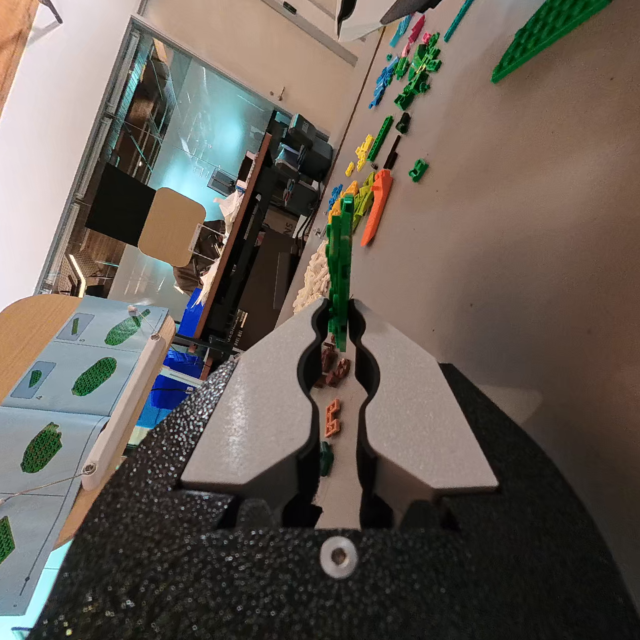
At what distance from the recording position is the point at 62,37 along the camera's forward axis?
10.696ft

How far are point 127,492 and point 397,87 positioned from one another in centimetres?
46.6

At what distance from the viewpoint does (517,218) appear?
0.141 m

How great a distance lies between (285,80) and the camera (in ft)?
12.805

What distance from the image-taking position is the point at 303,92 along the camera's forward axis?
13.033 ft

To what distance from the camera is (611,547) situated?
7.4 cm

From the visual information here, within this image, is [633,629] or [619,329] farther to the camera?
[619,329]

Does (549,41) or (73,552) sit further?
(549,41)

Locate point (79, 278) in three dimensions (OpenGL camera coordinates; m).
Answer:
(-1.075, 0.180, -1.527)

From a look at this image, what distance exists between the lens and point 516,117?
0.167 meters

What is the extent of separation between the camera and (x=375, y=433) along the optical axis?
72 mm

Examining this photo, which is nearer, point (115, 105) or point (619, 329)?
point (619, 329)

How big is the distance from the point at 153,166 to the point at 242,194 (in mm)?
2260

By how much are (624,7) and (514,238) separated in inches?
3.85

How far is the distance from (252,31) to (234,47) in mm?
282

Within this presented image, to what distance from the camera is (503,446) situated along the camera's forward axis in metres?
0.068

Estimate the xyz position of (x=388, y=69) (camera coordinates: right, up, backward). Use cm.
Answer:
(8.9, 31.5, -42.0)
